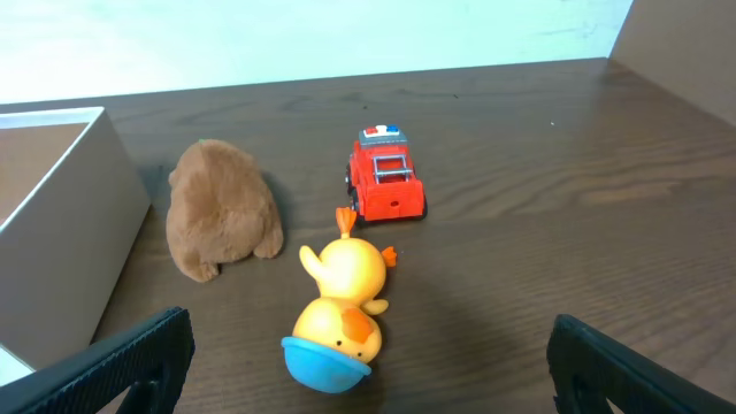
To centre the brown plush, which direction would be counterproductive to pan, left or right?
right
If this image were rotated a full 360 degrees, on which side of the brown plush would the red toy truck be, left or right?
right
